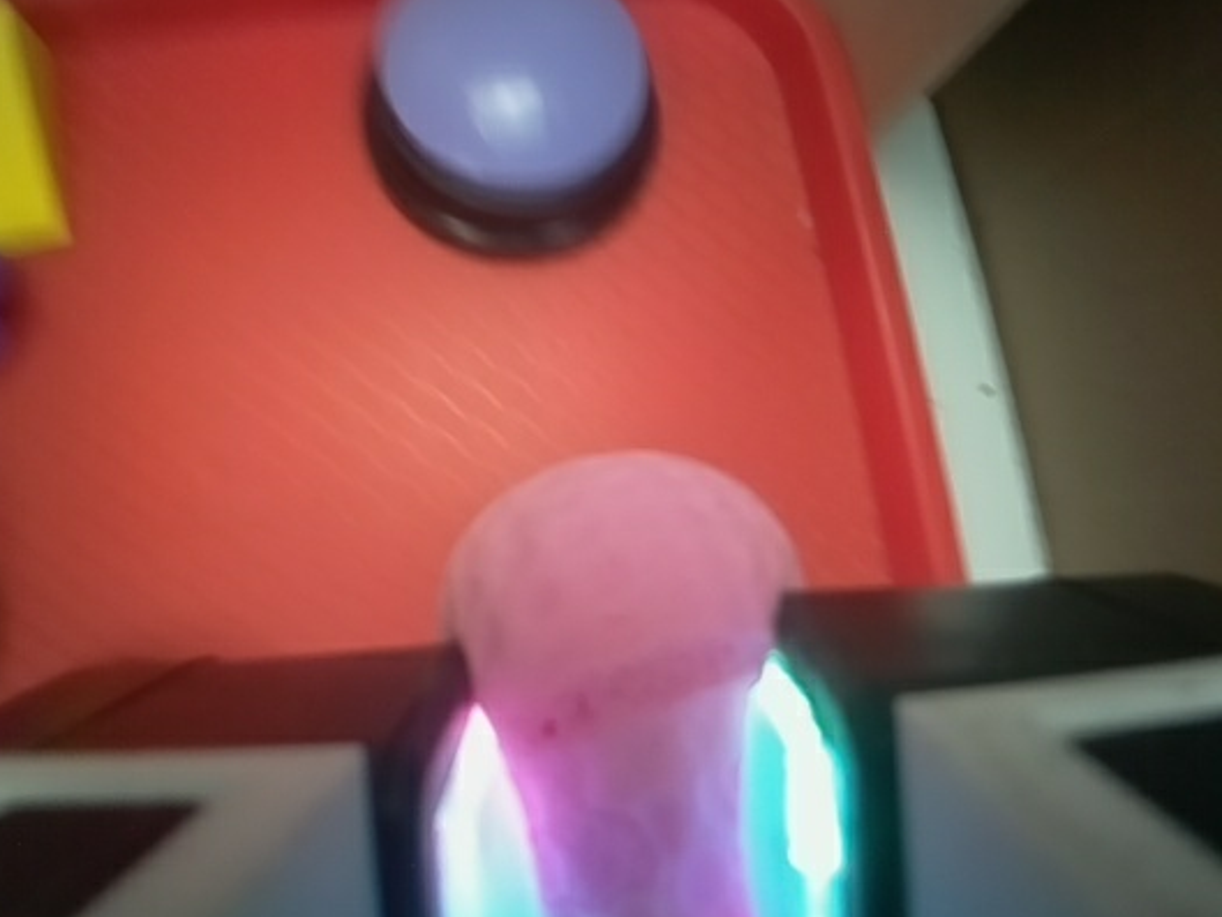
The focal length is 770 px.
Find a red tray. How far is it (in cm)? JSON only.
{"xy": [234, 449], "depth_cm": 20.7}
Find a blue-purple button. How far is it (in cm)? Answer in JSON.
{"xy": [511, 61], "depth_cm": 19.9}
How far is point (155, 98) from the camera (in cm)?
21.4
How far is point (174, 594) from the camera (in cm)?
20.1
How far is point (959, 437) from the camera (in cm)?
24.9
